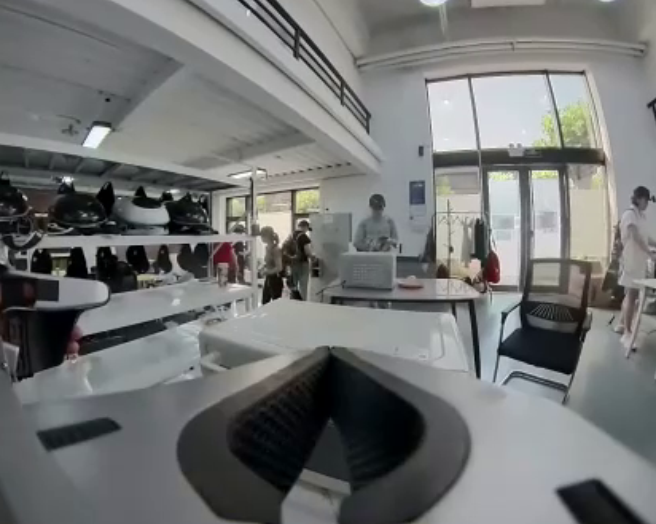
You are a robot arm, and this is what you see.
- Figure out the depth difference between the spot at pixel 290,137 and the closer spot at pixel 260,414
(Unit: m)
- 3.44 metres farther.
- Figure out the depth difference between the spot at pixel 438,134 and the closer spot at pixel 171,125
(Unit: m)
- 1.55 metres farther.
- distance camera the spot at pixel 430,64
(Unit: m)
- Estimated at 3.92 metres.
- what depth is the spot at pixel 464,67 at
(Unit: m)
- The depth is 3.64 metres.
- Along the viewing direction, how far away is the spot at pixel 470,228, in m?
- Depth: 3.95 metres.
